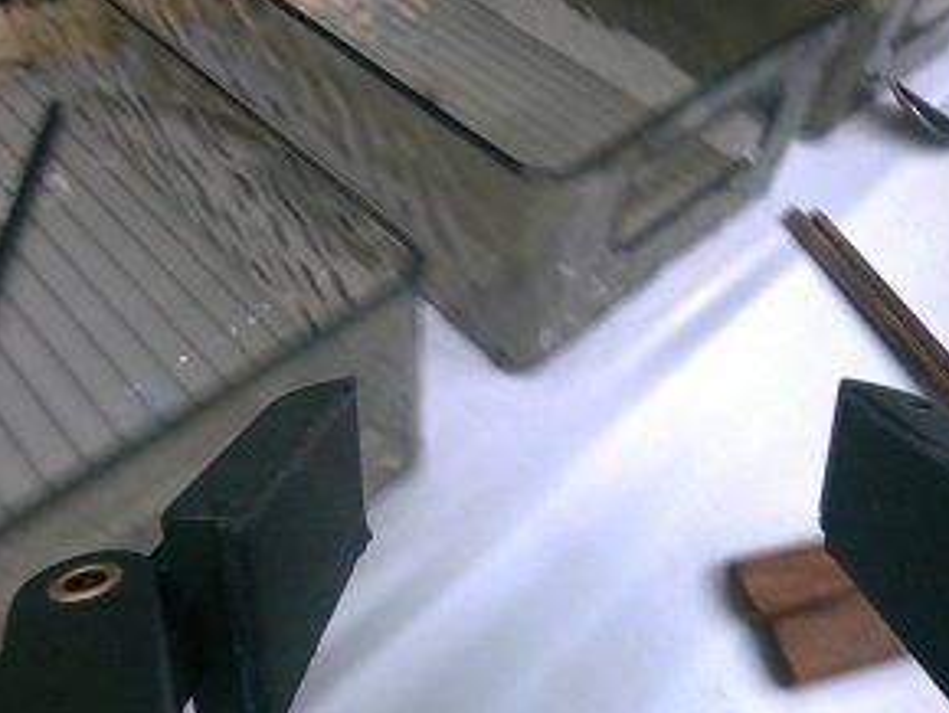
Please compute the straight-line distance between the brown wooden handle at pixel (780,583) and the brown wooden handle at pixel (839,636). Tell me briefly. Around 1.8 cm.
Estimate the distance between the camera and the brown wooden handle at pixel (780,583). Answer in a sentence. The depth is 18.0 cm.
